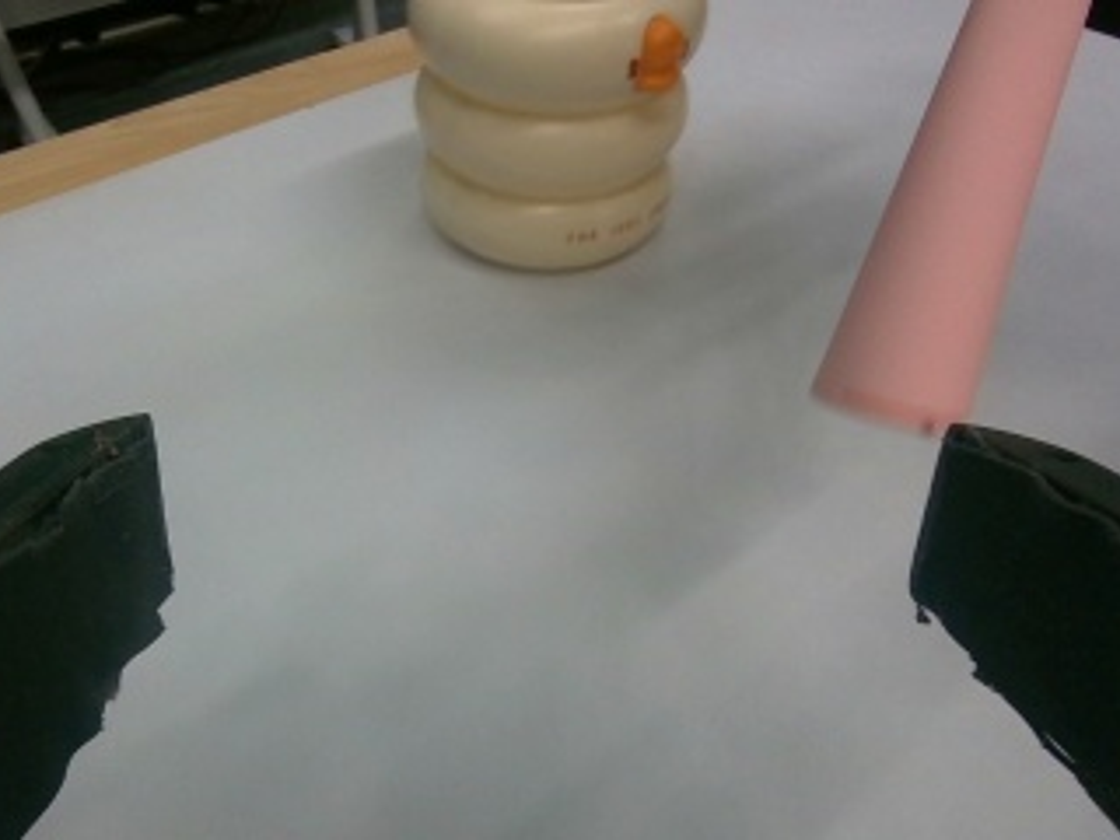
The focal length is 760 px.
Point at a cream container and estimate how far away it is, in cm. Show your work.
Location: (551, 159)
Edge pixels: (421, 136), (680, 136)
Apparent span = 680 - 421 = 259 px
True span ~ 9.4 cm
Depth = focal length * true span / apparent span = 760 * 9.4 / 259 = 27.6 cm
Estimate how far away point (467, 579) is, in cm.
21.4
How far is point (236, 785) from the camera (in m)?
0.179
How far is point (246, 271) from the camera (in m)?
0.306
